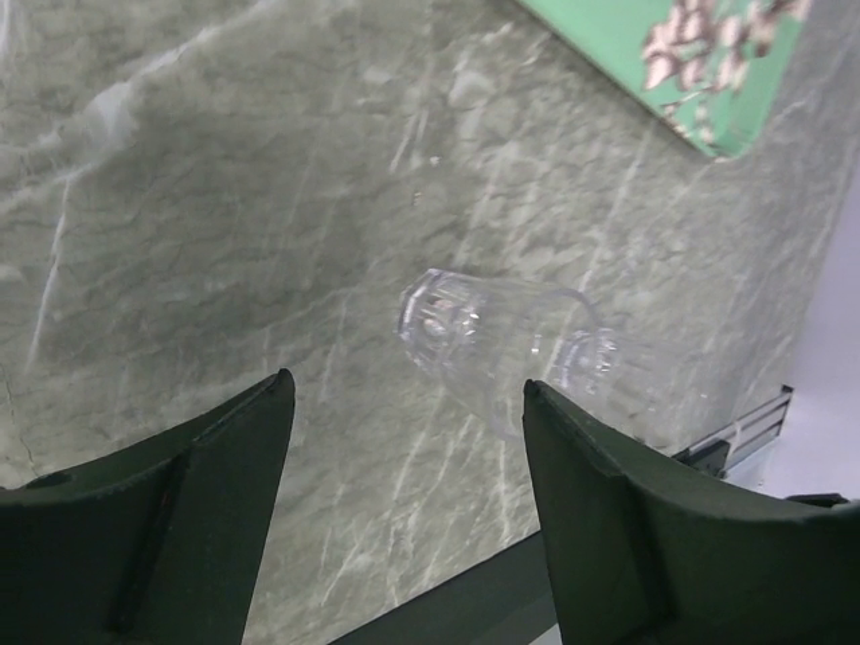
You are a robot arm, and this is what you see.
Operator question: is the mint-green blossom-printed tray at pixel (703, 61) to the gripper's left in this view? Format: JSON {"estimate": false}
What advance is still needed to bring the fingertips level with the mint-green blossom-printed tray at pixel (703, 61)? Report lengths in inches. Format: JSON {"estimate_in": 9.8}
